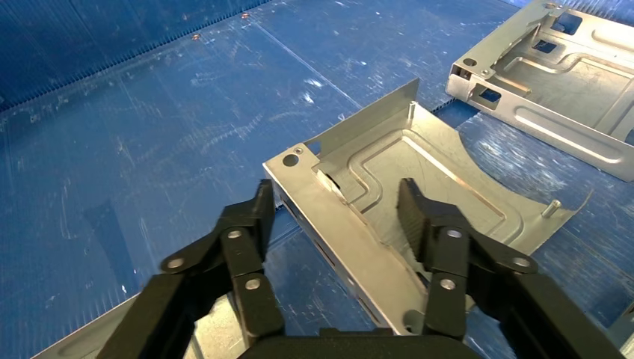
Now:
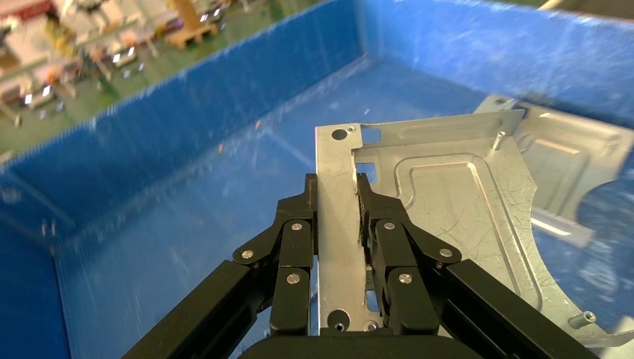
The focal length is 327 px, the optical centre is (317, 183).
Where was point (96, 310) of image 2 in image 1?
[13, 197]
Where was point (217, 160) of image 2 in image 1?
[189, 48]
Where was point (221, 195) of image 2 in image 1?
[189, 85]
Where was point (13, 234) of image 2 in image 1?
out of view
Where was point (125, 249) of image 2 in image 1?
[62, 133]
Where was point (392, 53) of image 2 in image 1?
out of view
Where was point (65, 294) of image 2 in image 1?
out of view
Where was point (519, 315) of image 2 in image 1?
on the gripper
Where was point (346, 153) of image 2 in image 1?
moved
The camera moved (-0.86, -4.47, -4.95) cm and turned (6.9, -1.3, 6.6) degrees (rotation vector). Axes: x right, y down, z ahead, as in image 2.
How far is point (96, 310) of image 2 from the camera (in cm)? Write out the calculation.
In image 1: (13, 197)
Lens distortion: small
Without the rotation = (13, 197) rotated by (-6.9, 1.3, -6.6) degrees = (27, 271)
Disparity in x = 27 - 96 = -69 px
Pixels from centre = 27 - 317 = -290 px
Depth = (focal length * move right - pixels from centre * move ahead) / disparity = (327 * (-0.86) - (-290) * (-4.95)) / (-69) = (-281.22 - 1435.5) / (-69) = -1716.72 / (-69) = 24.9 cm
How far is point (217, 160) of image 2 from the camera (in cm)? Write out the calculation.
In image 1: (189, 48)
Lens distortion: small
Without the rotation = (189, 48) rotated by (-6.9, 1.3, -6.6) degrees = (190, 107)
Disparity in y = 107 - 160 = -53 px
Pixels from centre = 107 - 183 = -76 px
Depth = (focal length * move down - pixels from centre * move ahead) / disparity = (327 * (-4.47) - (-76) * (-4.95)) / (-53) = (-1461.69 - 376.2) / (-53) = -1837.89 / (-53) = 34.7 cm
